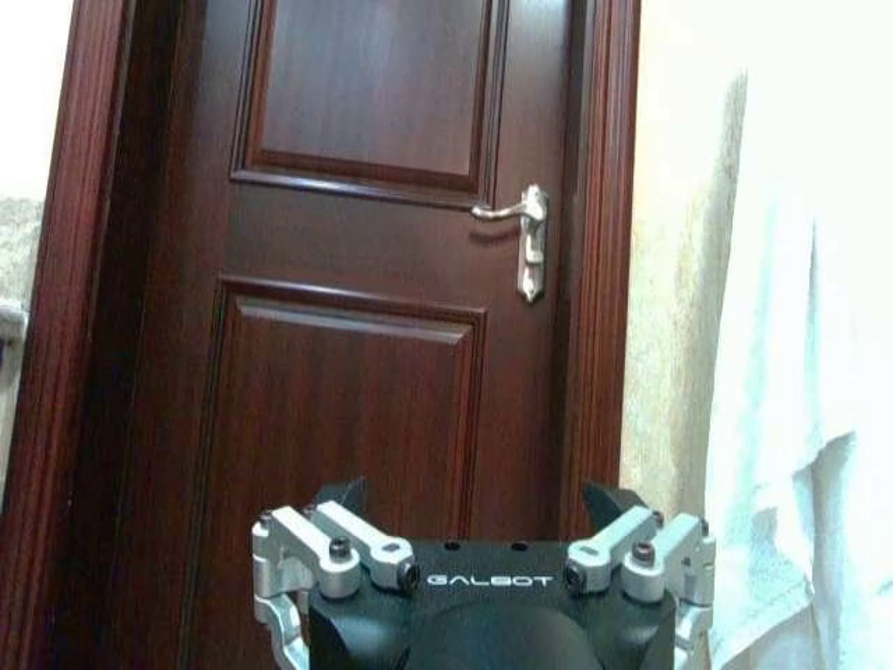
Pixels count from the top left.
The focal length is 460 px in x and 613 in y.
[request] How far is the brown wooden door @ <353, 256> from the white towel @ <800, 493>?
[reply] 0.698 metres
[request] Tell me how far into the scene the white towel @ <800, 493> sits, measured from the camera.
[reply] 0.625 metres
